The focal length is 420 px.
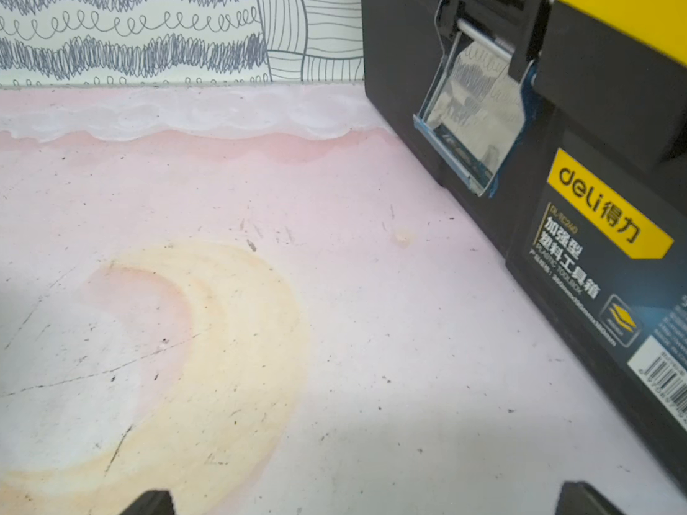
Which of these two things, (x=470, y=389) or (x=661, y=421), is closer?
(x=661, y=421)

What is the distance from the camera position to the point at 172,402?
19.3 centimetres

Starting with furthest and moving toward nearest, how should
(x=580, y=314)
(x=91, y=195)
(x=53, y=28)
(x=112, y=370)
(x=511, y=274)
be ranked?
(x=53, y=28) → (x=91, y=195) → (x=511, y=274) → (x=112, y=370) → (x=580, y=314)

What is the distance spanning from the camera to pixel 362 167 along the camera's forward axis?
11.91 inches

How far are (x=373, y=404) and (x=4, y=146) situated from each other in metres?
0.347

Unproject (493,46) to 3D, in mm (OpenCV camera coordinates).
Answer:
(63, -82, 175)

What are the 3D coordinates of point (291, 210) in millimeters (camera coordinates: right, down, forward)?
(-33, -28, 276)

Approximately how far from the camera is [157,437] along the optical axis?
182mm

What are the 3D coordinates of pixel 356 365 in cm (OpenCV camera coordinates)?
(0.7, 4.8, 20.0)

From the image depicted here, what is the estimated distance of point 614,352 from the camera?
0.542 ft

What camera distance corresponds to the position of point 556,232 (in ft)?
0.587

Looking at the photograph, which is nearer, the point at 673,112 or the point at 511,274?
the point at 673,112

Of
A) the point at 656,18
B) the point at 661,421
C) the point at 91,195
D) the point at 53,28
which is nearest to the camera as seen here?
the point at 656,18

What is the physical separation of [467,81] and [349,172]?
11.4 centimetres

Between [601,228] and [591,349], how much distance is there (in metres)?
0.054

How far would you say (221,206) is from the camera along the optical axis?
281mm

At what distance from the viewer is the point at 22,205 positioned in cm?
29.1

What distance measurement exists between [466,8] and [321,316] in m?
0.150

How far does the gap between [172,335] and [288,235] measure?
0.086 metres

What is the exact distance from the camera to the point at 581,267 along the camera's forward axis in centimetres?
17.1

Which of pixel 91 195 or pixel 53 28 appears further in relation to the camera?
pixel 53 28

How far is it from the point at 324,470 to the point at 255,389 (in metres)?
0.048

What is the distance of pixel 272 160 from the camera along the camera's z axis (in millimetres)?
312
